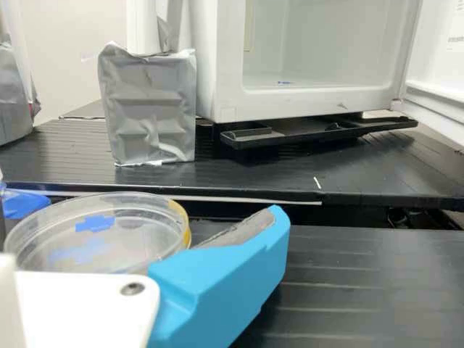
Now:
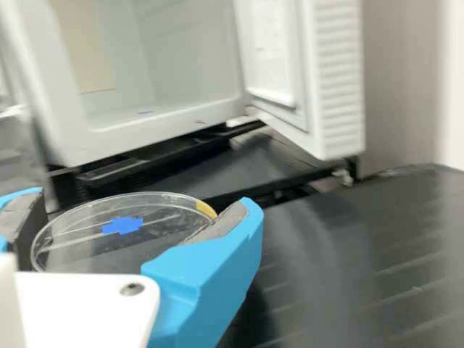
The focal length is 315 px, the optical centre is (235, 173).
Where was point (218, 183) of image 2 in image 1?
[364, 179]
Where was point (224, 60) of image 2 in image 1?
[386, 43]
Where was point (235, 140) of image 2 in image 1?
[371, 134]
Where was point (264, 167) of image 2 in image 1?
[418, 176]
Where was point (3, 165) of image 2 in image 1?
[163, 105]
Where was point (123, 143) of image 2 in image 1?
[266, 110]
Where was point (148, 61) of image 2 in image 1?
[292, 30]
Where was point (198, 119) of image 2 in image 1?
[341, 103]
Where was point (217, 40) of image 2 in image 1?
[386, 19]
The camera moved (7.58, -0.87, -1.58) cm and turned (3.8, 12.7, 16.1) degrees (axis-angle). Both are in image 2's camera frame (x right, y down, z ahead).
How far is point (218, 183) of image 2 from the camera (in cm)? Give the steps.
In image 1: (364, 179)
Lens distortion: small
Corrected for the turn = (364, 179) rotated by (-3.8, -12.7, -16.1) degrees = (289, 174)
Shift in x = 289 - 218 = 71 px
Pixels from centre = 289 - 235 = 54 px
Depth = (focal length · move right - pixels from centre · move ahead) / shift = (315 · 7.58 - 54 · (-1.58)) / 71 = (2387.7 - (-85.32)) / 71 = 2473.02 / 71 = 34.8 cm
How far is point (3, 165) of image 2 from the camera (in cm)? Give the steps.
In image 1: (163, 105)
Lens distortion: too large to triangulate
Depth by eye ≈ 32.7 cm
